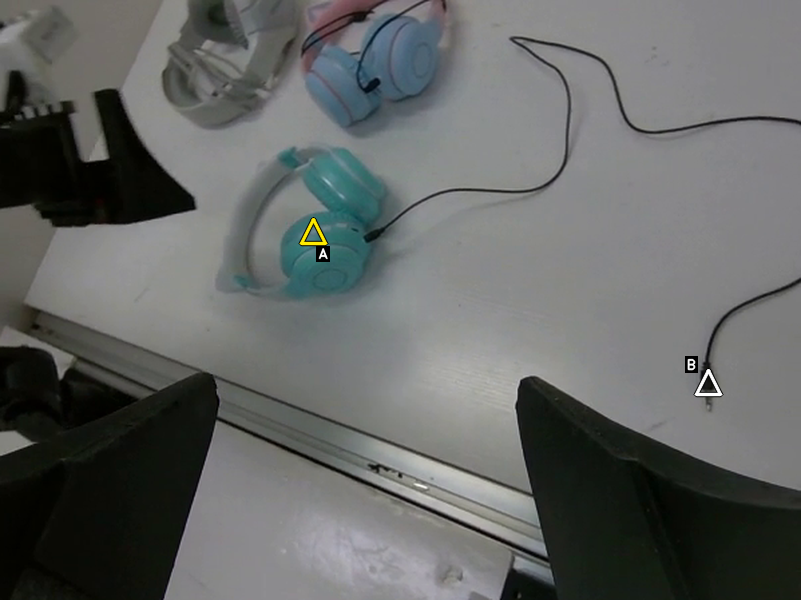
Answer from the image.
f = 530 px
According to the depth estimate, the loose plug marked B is 37.5 centimetres from the camera.
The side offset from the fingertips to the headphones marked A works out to 6.2 centimetres to the left.
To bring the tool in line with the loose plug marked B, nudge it right.
